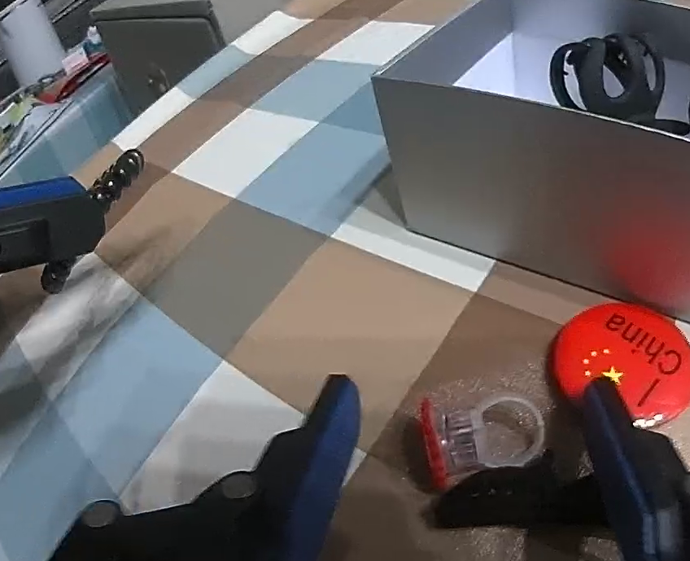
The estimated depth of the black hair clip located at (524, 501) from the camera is 10.5 cm.
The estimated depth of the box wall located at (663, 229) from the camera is 10.8 cm.
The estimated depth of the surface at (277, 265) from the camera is 19.3 cm.
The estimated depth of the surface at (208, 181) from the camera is 24.8 cm.
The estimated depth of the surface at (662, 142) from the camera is 9.2 cm.
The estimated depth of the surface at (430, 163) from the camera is 14.9 cm.
